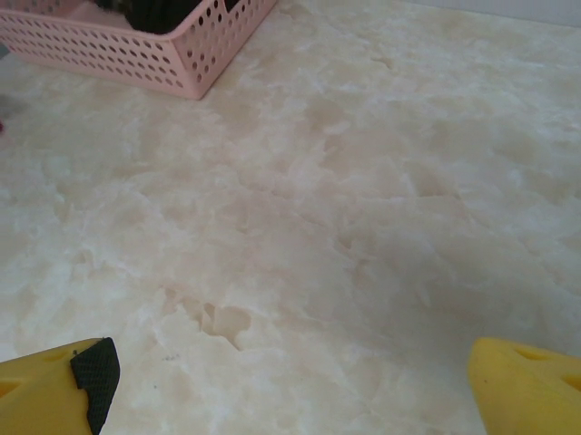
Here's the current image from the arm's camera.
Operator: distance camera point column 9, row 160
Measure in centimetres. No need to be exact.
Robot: 39
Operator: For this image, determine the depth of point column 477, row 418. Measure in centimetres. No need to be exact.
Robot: 21
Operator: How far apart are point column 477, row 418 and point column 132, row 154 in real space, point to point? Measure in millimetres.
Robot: 367
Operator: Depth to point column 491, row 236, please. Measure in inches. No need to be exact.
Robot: 10
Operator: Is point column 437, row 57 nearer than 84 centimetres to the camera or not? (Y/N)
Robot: Y
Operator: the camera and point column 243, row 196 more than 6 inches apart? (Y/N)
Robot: Y
